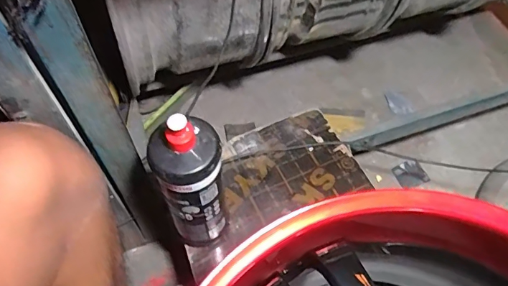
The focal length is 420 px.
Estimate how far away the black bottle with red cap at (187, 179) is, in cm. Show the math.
Edge pixels: (169, 116), (220, 235)
True size ≈ 15.8 cm
Apparent size = sqrt((220 - 169)^2 + (235 - 116)^2) = 129 px
Distance from the camera = focal length * true size / apparent size = 420 * 15.8 / 129 = 51.4 cm
